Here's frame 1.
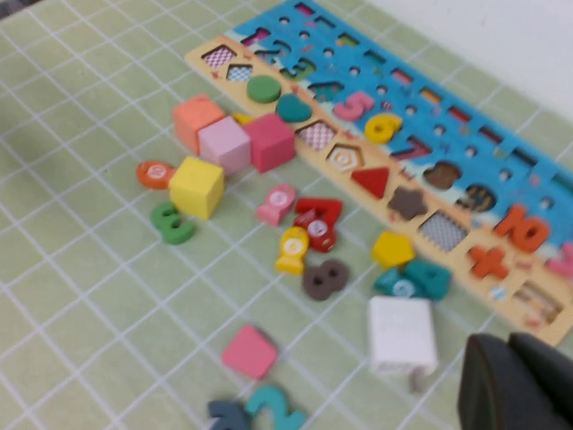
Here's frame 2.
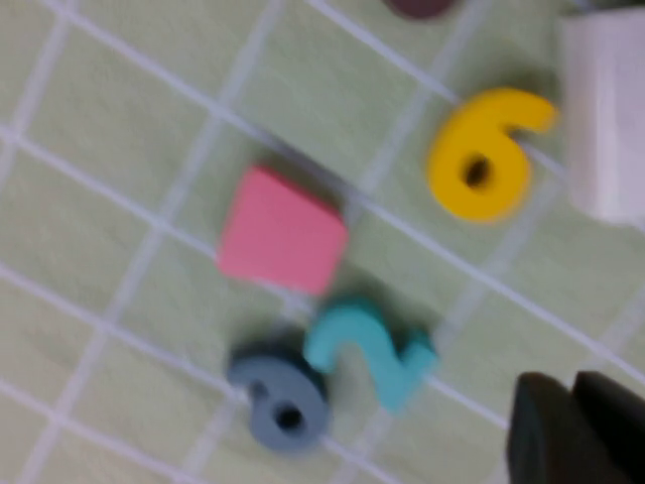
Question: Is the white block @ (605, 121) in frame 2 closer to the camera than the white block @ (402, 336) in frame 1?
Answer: yep

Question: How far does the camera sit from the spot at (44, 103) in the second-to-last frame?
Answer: 0.540 m

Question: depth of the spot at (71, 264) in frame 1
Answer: 0.447 m

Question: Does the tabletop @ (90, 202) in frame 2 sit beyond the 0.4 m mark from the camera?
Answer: nope

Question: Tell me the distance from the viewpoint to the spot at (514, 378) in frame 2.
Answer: 0.225 m

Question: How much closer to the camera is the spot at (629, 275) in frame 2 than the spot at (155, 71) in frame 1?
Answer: 0.359 m

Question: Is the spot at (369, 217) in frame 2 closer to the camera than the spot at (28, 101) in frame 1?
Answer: yep

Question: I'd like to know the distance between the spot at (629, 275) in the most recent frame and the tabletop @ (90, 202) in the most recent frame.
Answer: 0.187 m

